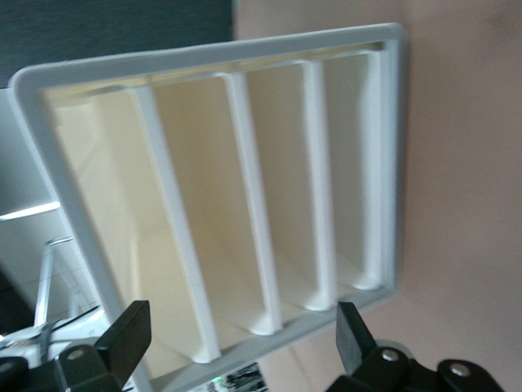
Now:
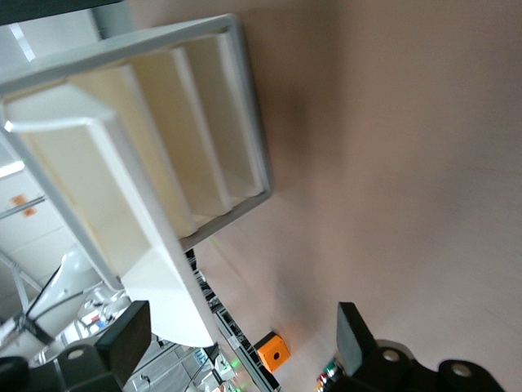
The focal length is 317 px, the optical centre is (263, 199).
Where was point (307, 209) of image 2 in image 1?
[463, 334]
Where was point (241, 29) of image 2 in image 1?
[404, 50]
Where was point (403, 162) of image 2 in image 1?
out of view
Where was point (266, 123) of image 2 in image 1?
[411, 189]
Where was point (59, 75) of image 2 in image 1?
[142, 67]
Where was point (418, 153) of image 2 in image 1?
out of view
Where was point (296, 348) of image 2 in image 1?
out of view
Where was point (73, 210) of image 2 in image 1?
[114, 273]
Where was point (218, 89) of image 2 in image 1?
[348, 132]
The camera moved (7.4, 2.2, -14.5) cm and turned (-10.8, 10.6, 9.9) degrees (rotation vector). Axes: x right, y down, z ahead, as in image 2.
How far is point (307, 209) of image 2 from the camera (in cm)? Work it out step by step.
Match in image 1: (463, 334)
Lens distortion: small
Corrected for the turn = (463, 334) rotated by (10.8, -10.6, -9.9) degrees = (394, 233)
Parallax in x = 394 − 307 = 87 px
Pixels from centre = 394 − 263 = 131 px
Depth = (focal length × move right − pixels from centre × move ahead) ÷ parallax = (317 × 7.4 − 131 × (-14.5)) ÷ 87 = (2345.8 − (-1899.5)) ÷ 87 = 4245.3 ÷ 87 = 48.8 cm
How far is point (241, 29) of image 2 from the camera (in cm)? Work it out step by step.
Match in image 1: (404, 50)
Lens distortion: small
Corrected for the turn = (404, 50) rotated by (10.8, -10.6, -9.9) degrees = (317, -38)
Parallax in x = 317 − 241 = 76 px
Pixels from centre = 317 − 263 = 54 px
Depth = (focal length × move right − pixels from centre × move ahead) ÷ parallax = (317 × 7.4 − 54 × (-14.5)) ÷ 76 = (2345.8 − (-783)) ÷ 76 = 3128.8 ÷ 76 = 41.2 cm
